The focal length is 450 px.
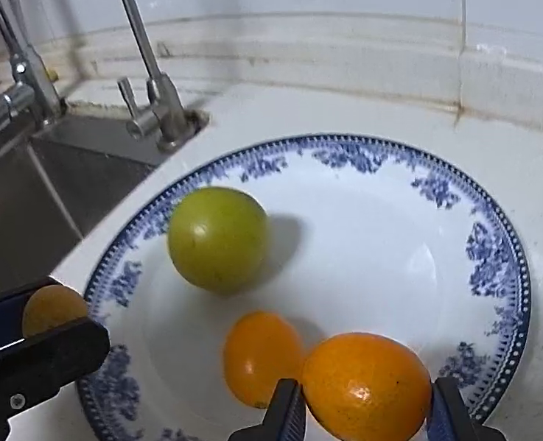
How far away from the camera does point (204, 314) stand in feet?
0.699

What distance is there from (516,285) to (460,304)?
26 millimetres

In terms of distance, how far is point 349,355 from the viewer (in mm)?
108

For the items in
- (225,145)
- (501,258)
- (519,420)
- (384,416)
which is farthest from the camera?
(225,145)

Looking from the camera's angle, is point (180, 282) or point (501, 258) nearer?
point (501, 258)

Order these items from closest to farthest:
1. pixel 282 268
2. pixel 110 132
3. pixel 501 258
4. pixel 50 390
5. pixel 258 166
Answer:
1. pixel 50 390
2. pixel 501 258
3. pixel 282 268
4. pixel 258 166
5. pixel 110 132

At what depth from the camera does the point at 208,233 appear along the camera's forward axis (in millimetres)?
198

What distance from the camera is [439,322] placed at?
0.173 meters

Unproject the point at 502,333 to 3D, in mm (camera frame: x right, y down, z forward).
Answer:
(88, 43, 155)

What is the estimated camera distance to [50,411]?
0.647ft

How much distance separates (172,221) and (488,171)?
6.99 inches

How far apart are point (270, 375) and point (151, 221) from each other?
5.51 inches

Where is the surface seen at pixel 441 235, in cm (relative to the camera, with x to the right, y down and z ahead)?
(8.1, 0.6, 20.7)

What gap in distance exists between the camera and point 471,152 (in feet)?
0.857

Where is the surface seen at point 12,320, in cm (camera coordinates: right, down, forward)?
(-9.6, 3.2, 14.2)

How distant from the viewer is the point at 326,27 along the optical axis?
33.6cm

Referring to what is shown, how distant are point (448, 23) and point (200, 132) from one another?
20.3 cm

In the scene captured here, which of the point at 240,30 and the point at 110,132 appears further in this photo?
the point at 110,132

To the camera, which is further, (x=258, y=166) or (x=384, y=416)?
(x=258, y=166)

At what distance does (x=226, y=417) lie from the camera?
0.169 metres

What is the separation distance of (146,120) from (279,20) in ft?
0.444

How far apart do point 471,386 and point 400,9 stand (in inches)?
10.16

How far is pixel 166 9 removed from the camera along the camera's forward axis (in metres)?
0.430
